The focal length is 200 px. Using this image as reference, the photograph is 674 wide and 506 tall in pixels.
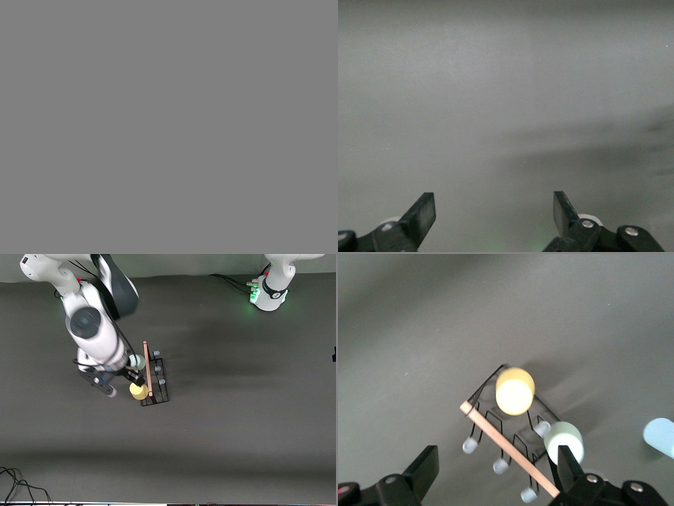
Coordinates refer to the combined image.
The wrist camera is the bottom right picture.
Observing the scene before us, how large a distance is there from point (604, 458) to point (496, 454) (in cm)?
27.6

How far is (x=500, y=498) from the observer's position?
1.765ft

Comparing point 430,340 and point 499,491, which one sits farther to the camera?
point 499,491

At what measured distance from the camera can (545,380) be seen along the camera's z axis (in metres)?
0.472

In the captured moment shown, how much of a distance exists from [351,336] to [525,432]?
461 millimetres

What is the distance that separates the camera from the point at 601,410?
0.486 metres

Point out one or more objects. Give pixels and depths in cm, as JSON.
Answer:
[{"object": "light blue cup", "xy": [658, 436], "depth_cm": 44.8}]

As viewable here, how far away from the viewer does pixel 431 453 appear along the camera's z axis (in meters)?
0.137

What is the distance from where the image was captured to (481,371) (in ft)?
1.537

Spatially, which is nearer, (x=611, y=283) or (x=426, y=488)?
(x=426, y=488)

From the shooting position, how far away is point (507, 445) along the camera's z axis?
1.026ft

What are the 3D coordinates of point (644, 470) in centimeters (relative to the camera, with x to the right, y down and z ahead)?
(35.4, 23.1, 51.8)

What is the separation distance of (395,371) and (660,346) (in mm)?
608

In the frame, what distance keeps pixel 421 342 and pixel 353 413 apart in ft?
0.817

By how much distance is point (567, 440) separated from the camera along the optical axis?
0.338m

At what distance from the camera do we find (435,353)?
0.461 m

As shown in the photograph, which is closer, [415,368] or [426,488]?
[426,488]

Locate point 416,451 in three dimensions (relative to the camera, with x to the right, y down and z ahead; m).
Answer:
(-0.231, 0.180, 0.512)
